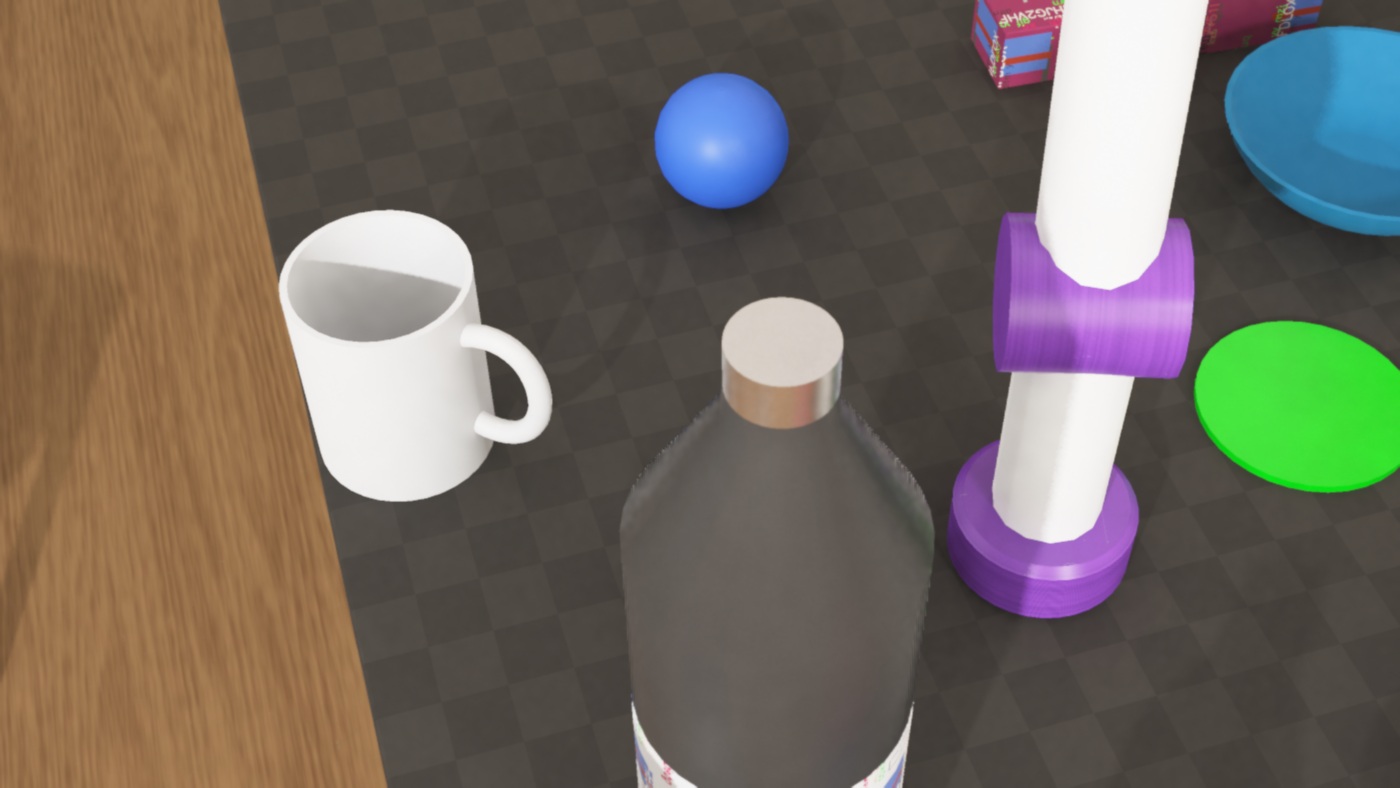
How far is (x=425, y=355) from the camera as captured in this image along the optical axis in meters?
0.76

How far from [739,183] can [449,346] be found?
7.95 inches

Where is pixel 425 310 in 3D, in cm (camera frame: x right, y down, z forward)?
(-12.4, -3.8, 83.8)

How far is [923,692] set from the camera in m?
0.75

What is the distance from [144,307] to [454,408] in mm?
1488

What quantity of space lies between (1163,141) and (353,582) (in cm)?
38.6

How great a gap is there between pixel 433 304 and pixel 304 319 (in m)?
0.06

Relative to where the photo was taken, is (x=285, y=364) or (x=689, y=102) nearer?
(x=689, y=102)

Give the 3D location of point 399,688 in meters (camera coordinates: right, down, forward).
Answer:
(-0.123, 0.120, 0.758)

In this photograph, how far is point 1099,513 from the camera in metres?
0.77

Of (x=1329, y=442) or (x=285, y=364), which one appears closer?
(x=1329, y=442)

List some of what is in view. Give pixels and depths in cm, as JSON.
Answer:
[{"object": "mug", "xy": [408, 385], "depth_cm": 76.6}, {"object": "coaster", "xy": [1302, 406], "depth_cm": 84.5}]

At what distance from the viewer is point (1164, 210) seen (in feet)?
2.10

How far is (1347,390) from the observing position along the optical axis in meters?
0.85

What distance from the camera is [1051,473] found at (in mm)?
726

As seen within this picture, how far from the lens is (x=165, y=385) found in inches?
82.35

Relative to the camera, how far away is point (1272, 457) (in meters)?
0.83

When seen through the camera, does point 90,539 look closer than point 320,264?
No
